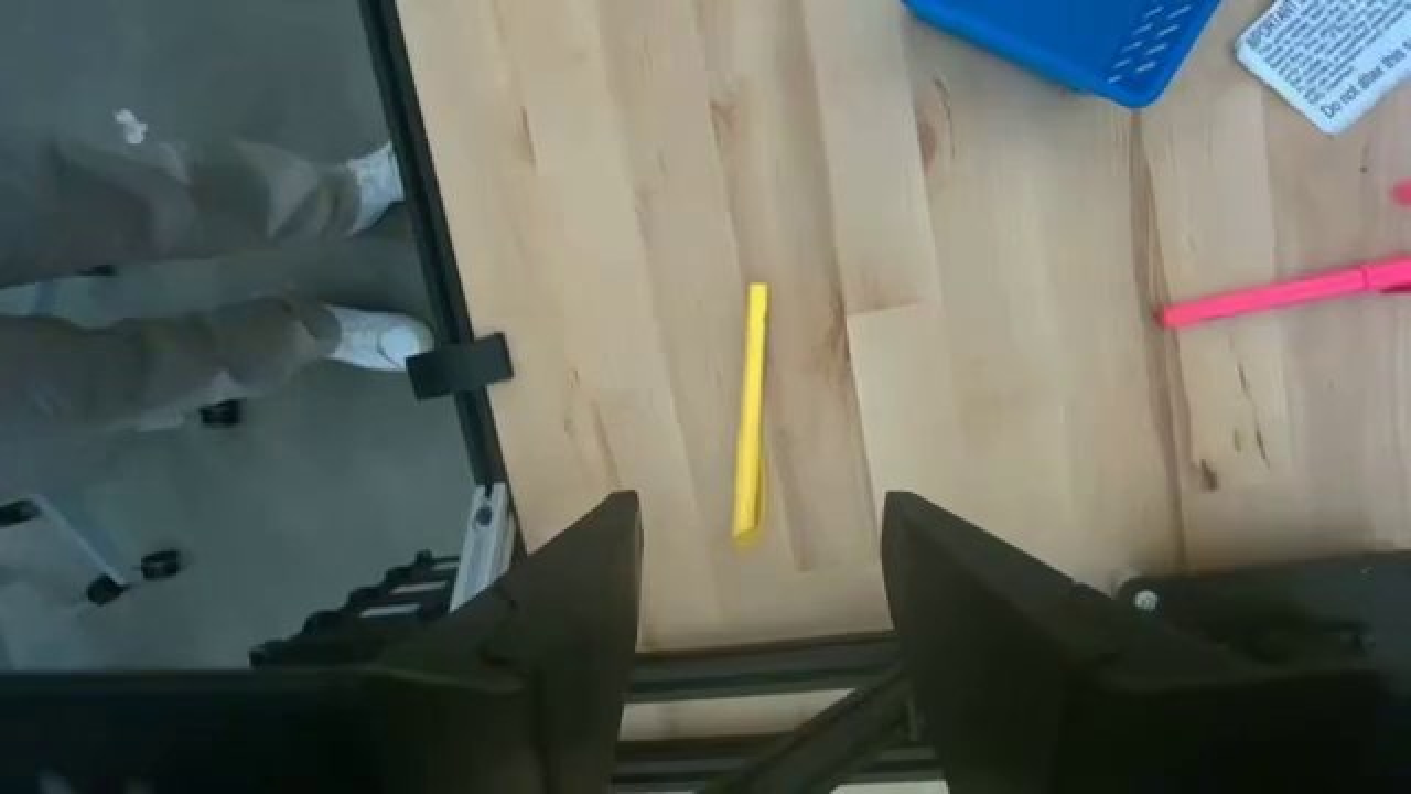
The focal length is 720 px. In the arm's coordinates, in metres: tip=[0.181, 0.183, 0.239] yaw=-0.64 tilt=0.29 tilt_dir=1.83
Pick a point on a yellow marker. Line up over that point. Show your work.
Yellow marker: at (752, 404)
Spot straight below the gripper: (840, 348)
Gap right in the image ≈ -0.043 m
Gap up in the image ≈ -0.029 m
Image right, in the arm's axes = (cos(yaw), sin(yaw)) = (cos(-0.64), sin(-0.64)) = (0.802, -0.597)
Image up, in the arm's axes = (-sin(yaw), cos(yaw)) = (0.597, 0.802)
Move = gap right · image right + gap up · image up = -0.043 · (0.802, -0.597) + (-0.029) · (0.597, 0.802) = (-0.052, 0.002) m
Goal = tip + move = (0.181, 0.183) + (-0.052, 0.002) = (0.129, 0.185) m
Distance to move = √((-0.052)² + 0.002²) = 0.052 m
Lined up to begin with (within 0.02 m)? 0.052 ≥ 0.02, so no
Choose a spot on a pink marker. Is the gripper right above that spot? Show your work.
Pink marker: at (1383, 276)
Spot straight below the gripper: (840, 348)
Gap right in the image ≈ 0.222 m
Gap up in the image ≈ 0.035 m
Image right, in the arm's axes = (cos(yaw), sin(yaw)) = (cos(-0.64), sin(-0.64)) = (0.802, -0.597)
Image up, in the arm's axes = (-sin(yaw), cos(yaw)) = (0.597, 0.802)
Move = gap right · image right + gap up · image up = 0.222 · (0.802, -0.597) + 0.035 · (0.597, 0.802) = (0.199, -0.104) m
Goal = tip + move = (0.181, 0.183) + (0.199, -0.104) = (0.380, 0.079) m
Distance to move = √(0.199² + (-0.104)²) = 0.225 m
Lined up (within 0.02 m)? 0.225 ≥ 0.02, so no
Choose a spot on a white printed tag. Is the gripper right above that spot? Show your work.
White printed tag: at (1326, 47)
Spot straight below the gripper: (840, 348)
Gap right in the image ≈ 0.191 m
Gap up in the image ≈ 0.127 m
Image right, in the arm's axes = (cos(yaw), sin(yaw)) = (cos(-0.64), sin(-0.64)) = (0.802, -0.597)
Image up, in the arm's axes = (-sin(yaw), cos(yaw)) = (0.597, 0.802)
Move = gap right · image right + gap up · image up = 0.191 · (0.802, -0.597) + 0.127 · (0.597, 0.802) = (0.229, -0.012) m
Goal = tip + move = (0.181, 0.183) + (0.229, -0.012) = (0.410, 0.171) m
Distance to move = √(0.229² + (-0.012)²) = 0.229 m
Lined up (within 0.02 m)? 0.229 ≥ 0.02, so no
